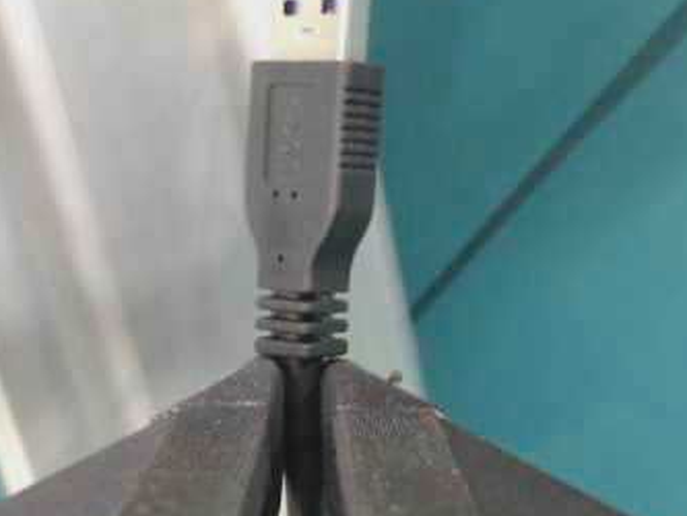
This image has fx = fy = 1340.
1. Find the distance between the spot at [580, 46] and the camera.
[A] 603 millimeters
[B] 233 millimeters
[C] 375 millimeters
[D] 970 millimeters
[B] 233 millimeters
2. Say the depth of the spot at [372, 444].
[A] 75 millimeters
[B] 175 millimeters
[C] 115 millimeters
[C] 115 millimeters
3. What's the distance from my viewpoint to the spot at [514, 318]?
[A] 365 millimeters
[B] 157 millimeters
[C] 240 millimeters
[C] 240 millimeters
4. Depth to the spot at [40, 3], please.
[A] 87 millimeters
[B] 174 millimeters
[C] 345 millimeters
[B] 174 millimeters
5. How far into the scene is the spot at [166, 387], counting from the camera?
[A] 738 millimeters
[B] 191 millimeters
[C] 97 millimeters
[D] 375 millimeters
[B] 191 millimeters
